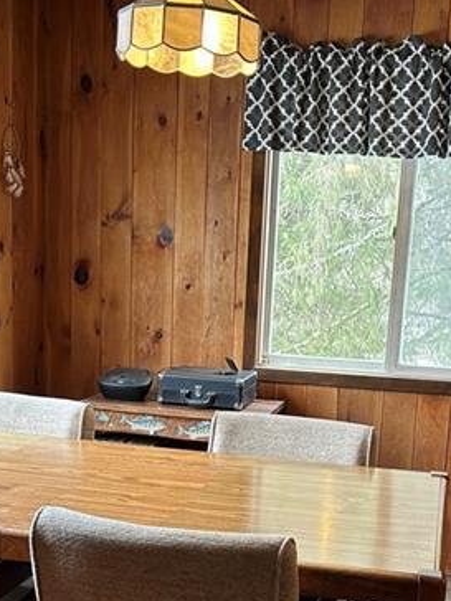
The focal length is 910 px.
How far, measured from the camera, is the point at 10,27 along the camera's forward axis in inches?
150

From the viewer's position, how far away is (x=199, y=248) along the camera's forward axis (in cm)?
398

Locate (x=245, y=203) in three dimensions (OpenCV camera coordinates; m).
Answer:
(0.08, -0.40, 3.92)

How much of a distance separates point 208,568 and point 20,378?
8.65 ft

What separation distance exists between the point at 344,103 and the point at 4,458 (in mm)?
2019

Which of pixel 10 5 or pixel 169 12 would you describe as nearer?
pixel 169 12

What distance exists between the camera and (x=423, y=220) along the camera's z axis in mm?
3779

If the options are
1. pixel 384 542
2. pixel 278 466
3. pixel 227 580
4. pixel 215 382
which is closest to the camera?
pixel 227 580

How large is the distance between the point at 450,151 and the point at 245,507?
2040mm

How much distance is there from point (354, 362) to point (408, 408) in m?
0.31

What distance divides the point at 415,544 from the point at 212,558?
544 millimetres

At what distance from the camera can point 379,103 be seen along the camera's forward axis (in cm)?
368

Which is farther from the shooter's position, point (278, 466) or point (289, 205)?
point (289, 205)

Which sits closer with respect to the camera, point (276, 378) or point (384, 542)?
point (384, 542)

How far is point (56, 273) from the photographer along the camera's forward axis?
163 inches

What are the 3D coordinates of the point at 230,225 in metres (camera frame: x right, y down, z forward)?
(0.02, -0.31, 3.94)

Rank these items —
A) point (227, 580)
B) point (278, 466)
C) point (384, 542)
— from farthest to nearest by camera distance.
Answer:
1. point (278, 466)
2. point (384, 542)
3. point (227, 580)

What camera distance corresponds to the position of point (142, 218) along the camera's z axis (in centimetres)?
404

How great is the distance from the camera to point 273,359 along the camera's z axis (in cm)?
396

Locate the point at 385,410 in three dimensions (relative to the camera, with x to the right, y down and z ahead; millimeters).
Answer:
(672, 461, 3794)

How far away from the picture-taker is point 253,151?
385 centimetres

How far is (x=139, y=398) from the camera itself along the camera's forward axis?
3683 mm

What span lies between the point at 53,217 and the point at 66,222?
63 millimetres
